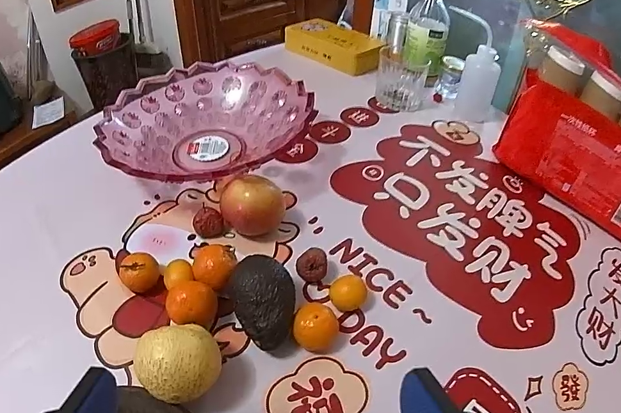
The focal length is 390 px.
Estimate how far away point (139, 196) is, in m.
0.458
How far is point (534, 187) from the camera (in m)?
0.456
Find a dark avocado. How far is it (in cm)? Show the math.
Position in the image: (262, 291)
Opposite edges: (250, 256), (279, 344)
Span in the image = sqrt((279 - 250)**2 + (344 - 256)**2) = 93 px
Physical span ~ 7.8 cm
Depth = focal length * physical span / span in the image = 390 * 7.8 / 93 = 32.7 cm
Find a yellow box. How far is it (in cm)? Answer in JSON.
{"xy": [351, 52], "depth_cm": 60.1}
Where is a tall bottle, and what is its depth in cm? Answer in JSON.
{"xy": [429, 17], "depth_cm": 52.1}
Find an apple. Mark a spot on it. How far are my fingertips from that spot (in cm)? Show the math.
Where the fingertips would meet: at (262, 371), depth ~ 12.9 cm
Apple: at (251, 205), depth ~ 37.2 cm
Forward = object depth - fingertip depth = 37.2 - 12.9 = 24.3 cm
Right of the fingertips ~ -0.8 cm
Down from the fingertips ~ -9.2 cm
Distance = sqrt(forward**2 + right**2 + down**2) = sqrt(24.3**2 + (-0.8)**2 + (-9.2)**2) = 26.0 cm
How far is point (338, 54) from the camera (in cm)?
62.4
